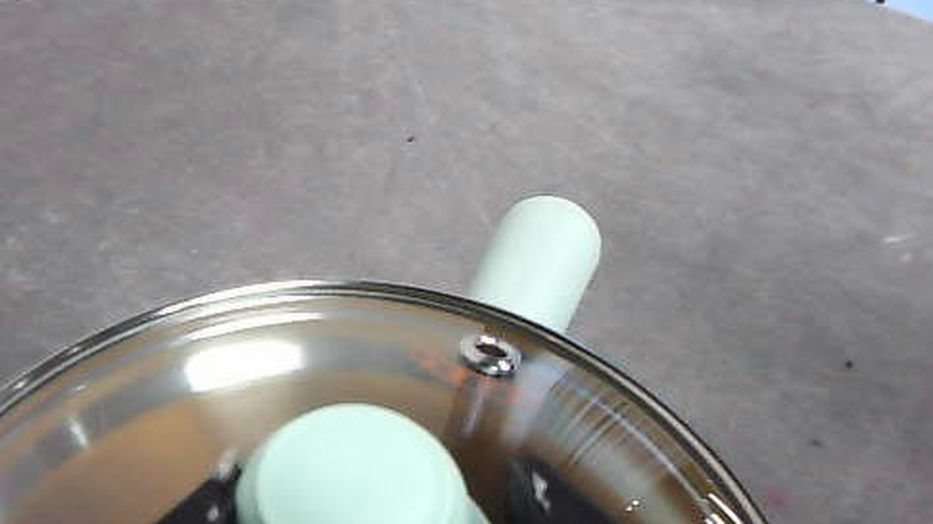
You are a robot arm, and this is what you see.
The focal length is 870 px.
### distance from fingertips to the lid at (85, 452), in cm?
My estimate: 5.8 centimeters.

